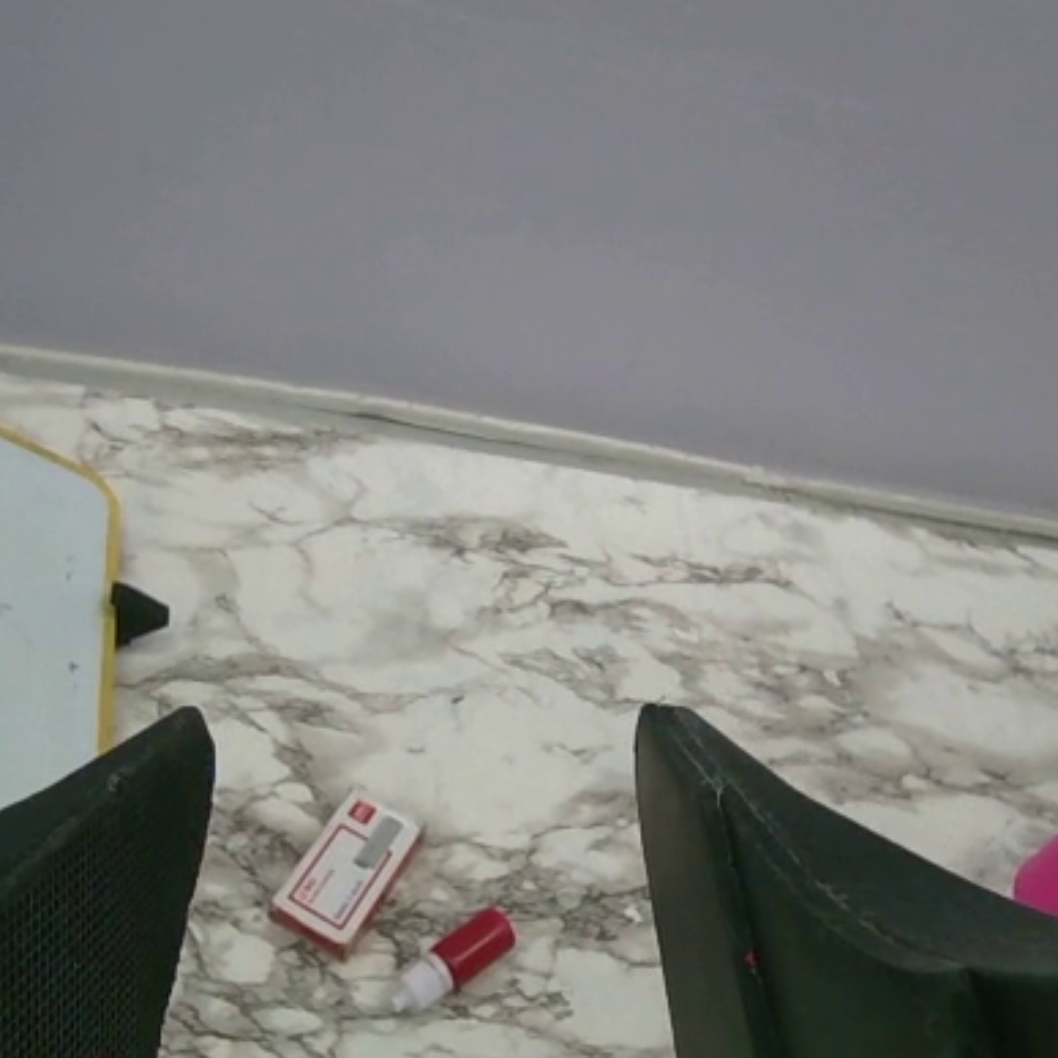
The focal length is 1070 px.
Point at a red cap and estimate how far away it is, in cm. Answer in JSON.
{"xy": [481, 939], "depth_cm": 43.9}
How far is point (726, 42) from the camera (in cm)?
53.3
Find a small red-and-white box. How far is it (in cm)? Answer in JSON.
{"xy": [331, 898], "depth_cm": 44.2}
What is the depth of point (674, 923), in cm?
12.4
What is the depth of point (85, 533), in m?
0.525
